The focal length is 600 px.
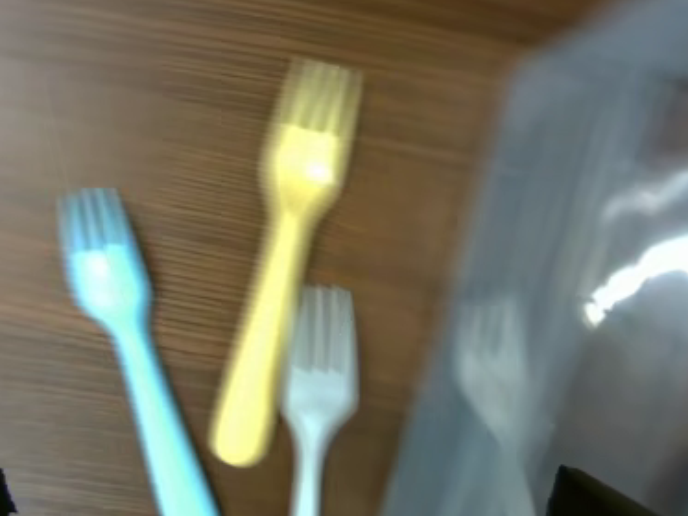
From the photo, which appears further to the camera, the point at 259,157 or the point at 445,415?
the point at 445,415

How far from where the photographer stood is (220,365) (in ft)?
0.774

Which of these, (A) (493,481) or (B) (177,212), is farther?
(A) (493,481)

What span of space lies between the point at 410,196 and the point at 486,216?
32mm

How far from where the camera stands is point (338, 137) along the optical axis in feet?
0.748

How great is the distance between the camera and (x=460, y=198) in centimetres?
24.2

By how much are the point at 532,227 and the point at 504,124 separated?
0.042 metres

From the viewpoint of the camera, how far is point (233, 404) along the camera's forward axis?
23.4cm

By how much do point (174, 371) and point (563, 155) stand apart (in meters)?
0.176

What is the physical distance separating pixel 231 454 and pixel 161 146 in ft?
0.411

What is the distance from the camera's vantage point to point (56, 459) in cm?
23.1

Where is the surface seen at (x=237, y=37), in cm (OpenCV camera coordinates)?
(-4.0, -8.1, 22.0)

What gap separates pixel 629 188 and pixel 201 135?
0.557ft

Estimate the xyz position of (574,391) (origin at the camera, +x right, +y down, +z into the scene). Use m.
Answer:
(0.097, 0.057, 0.261)

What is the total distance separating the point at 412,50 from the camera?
0.757ft

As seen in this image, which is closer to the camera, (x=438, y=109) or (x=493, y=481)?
(x=438, y=109)

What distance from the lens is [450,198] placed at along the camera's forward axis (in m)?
0.241

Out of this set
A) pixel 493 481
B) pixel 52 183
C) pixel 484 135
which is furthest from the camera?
pixel 493 481

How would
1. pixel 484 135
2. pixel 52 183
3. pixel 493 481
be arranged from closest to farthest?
pixel 52 183 → pixel 484 135 → pixel 493 481

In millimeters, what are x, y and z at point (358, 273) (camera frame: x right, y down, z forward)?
(5, 6, 240)

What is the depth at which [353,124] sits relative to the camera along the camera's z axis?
23.1 cm

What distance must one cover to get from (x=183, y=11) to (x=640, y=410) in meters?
0.246

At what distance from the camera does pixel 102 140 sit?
0.217 meters
